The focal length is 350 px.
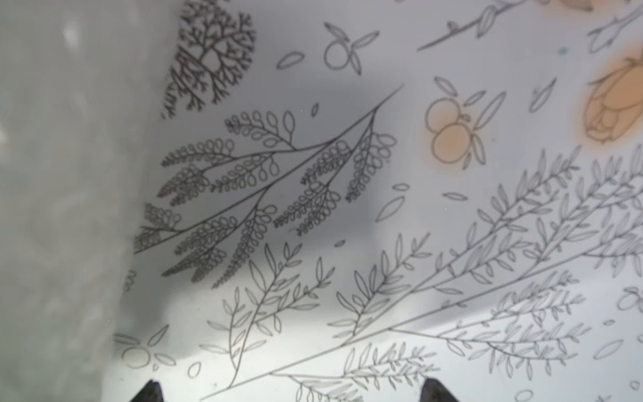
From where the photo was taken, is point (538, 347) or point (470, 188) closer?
point (470, 188)

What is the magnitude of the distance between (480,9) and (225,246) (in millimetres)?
81

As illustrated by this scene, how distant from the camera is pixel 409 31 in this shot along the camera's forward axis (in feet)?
0.27

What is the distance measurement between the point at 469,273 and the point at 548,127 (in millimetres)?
43

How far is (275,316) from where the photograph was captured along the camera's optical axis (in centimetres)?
10.3

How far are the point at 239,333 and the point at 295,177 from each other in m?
0.05

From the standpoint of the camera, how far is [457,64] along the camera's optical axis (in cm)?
8.7

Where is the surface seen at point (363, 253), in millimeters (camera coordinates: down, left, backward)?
(14, -11, -100)

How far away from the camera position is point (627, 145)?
0.338ft

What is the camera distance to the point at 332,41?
0.262ft

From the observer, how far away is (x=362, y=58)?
0.270 ft

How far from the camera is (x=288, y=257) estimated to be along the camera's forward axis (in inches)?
3.79

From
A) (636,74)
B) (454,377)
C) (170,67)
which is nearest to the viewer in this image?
(170,67)

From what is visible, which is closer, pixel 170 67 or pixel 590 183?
pixel 170 67

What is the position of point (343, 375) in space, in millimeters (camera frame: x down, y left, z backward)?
(53, -7, -116)

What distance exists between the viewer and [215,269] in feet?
0.31

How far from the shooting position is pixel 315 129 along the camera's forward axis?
86mm

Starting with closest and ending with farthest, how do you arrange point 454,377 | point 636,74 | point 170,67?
point 170,67
point 636,74
point 454,377

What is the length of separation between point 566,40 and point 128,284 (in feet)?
0.41

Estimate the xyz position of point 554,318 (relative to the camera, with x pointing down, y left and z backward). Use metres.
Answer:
(0.036, -0.075, -0.122)

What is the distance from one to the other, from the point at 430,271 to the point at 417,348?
2.8 cm

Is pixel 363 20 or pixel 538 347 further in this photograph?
pixel 538 347

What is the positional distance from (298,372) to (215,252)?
48 mm
